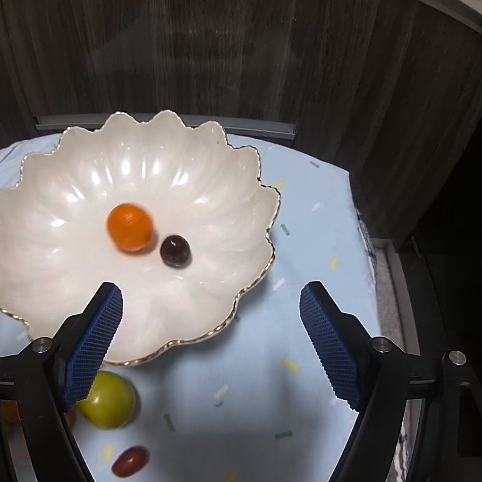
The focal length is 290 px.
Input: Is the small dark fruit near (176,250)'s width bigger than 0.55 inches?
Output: yes
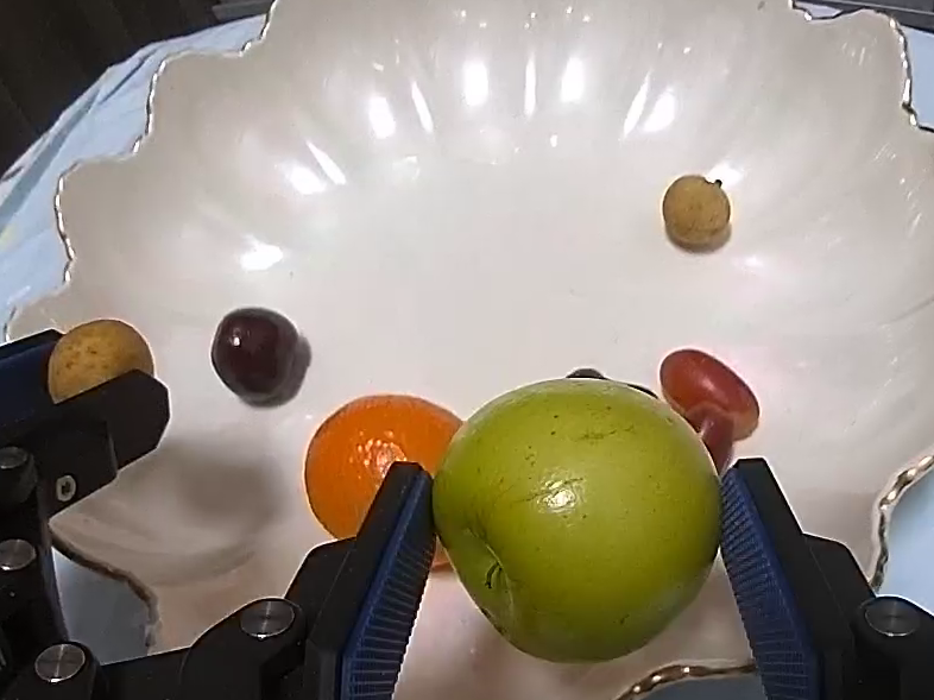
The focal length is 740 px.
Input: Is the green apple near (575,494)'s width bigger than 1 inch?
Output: yes
